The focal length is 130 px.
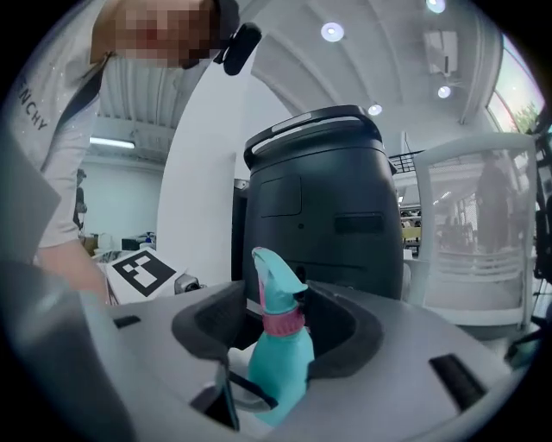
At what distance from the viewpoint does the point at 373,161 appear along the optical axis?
28.4 centimetres

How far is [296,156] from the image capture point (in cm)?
37.8

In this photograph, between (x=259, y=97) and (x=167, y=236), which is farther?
(x=259, y=97)

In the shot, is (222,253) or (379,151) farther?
(222,253)

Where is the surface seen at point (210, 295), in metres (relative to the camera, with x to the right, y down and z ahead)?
(-0.037, 0.044, 0.064)

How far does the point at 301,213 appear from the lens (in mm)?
351

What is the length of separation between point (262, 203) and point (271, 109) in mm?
2642

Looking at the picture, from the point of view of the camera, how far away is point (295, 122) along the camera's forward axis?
0.314 metres

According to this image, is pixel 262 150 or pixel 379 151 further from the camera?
pixel 262 150

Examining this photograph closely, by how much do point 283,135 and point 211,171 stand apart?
0.279 metres

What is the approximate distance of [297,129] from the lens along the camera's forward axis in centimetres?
38.8

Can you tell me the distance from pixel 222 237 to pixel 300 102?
5576 mm

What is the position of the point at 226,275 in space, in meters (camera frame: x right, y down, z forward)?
(-0.173, 0.199, 0.424)

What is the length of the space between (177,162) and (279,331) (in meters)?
0.469

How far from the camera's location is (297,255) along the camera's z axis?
34.4 cm

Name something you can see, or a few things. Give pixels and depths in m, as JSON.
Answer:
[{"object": "pink collar", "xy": [282, 323], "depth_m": 0.079}]

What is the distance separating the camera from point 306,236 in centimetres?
33.7

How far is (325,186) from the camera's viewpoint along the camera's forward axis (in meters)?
0.325
